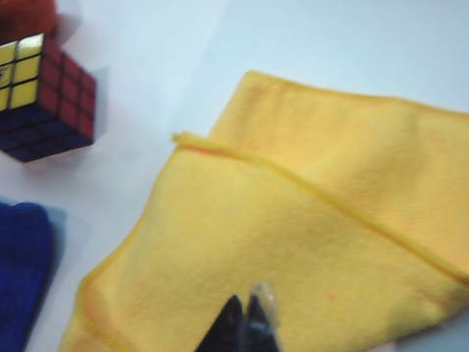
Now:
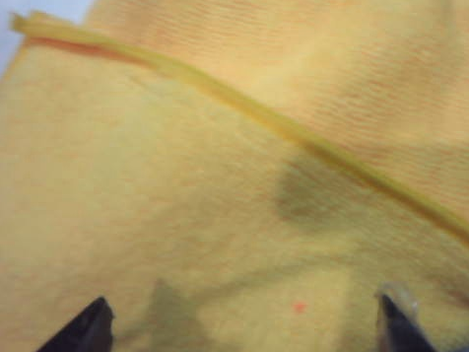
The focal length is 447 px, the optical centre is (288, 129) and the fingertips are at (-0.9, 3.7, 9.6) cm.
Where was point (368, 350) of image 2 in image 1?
[370, 323]
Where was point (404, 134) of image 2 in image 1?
[391, 200]
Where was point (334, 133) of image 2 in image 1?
[349, 199]
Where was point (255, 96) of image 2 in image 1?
[305, 177]
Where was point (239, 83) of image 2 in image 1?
[296, 170]
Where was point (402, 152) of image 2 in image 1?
[390, 211]
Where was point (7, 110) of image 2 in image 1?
[170, 184]
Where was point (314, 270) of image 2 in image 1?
[339, 276]
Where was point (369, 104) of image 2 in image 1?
[370, 182]
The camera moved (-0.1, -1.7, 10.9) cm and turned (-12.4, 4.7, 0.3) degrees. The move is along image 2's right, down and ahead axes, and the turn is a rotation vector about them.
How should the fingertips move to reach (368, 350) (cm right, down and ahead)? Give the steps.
Match in image 1: (370, 323)
Lens distortion: small
Corrected for the turn = (370, 323) rotated by (12.4, -4.7, -0.3) degrees = (329, 215)
Parallax in y = 215 − 350 = -135 px
Pixels from centre = 215 − 129 = 86 px
Depth = (focal length × move down − pixels from centre × move ahead) ÷ parallax = (447 × (-1.7) − 86 × 10.9) ÷ (-135) = (-759.9 − 937.4) ÷ (-135) = -1697.3 ÷ (-135) = 12.6 cm
Right of the camera = (x − centre x) × depth ÷ focal length = (368 − 288) × 12.6 ÷ 447 = 2.3 cm
Down from the camera = (y − centre y) × depth ÷ focal length = (350 − 129) × 12.6 ÷ 447 = 6.2 cm
From the fingertips = (right, down, depth) − fingertips = (2.3, 6.2, 12.6) − (-0.9, 3.7, 9.6) = (3.2, 2.5, 3.0) cm
If I closed now, would that point be between the fingertips? no
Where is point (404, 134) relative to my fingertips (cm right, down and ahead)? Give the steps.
Match in image 1: (391, 200)
Lens distortion: small
Corrected for the turn = (391, 200) rotated by (12.4, -4.7, -0.3) degrees = (352, 102)
Parallax in x = 352 − 404 = -52 px
Pixels from centre = 352 − 288 = 64 px
Depth = (focal length × move right − pixels from centre × move ahead) ÷ parallax = (447 × (-0.1) − 64 × 10.9) ÷ (-52) = (-44.7 − 697.6) ÷ (-52) = -742.3 ÷ (-52) = 14.3 cm
Right of the camera = (x − centre x) × depth ÷ focal length = (404 − 288) × 14.3 ÷ 447 = 3.7 cm
Down from the camera = (y − centre y) × depth ÷ focal length = (134 − 129) × 14.3 ÷ 447 = 0.2 cm
From the fingertips = (right, down, depth) − fingertips = (3.7, 0.2, 14.3) − (-0.9, 3.7, 9.6) = (4.6, -3.5, 4.7) cm
If I closed now, would that point be between the fingertips? no
